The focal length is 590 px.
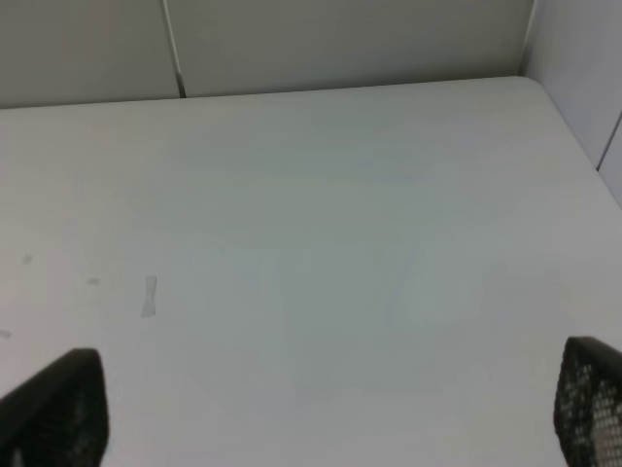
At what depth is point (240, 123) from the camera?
64.5cm

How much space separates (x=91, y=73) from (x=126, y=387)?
40.1 centimetres

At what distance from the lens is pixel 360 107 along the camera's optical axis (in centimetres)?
66.2

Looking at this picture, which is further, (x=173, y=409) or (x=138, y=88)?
(x=138, y=88)

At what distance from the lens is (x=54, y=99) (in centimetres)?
68.8

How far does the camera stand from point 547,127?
2.055ft

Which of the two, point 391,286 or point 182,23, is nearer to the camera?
point 391,286

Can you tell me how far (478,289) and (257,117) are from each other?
1.035 ft

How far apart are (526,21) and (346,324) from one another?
44.8cm

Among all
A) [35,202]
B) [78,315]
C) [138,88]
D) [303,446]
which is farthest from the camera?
[138,88]

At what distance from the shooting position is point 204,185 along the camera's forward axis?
1.865 feet

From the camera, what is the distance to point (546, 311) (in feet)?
1.51

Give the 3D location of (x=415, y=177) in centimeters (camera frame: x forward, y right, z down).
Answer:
(57.3, 10.0, -5.5)

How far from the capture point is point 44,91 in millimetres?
680

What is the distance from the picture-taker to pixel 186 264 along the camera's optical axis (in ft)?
1.63

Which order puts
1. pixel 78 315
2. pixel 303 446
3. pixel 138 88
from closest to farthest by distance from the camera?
pixel 303 446
pixel 78 315
pixel 138 88

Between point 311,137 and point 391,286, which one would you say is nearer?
point 391,286

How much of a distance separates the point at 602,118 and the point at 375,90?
240 mm

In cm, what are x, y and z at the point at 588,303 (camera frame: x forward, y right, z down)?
(46.7, 21.5, 5.3)

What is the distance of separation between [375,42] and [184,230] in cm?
32.5

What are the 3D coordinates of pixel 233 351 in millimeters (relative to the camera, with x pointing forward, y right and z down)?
(437, -58, 86)

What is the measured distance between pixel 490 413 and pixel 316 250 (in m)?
0.19

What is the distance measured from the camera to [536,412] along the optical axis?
1.325 ft
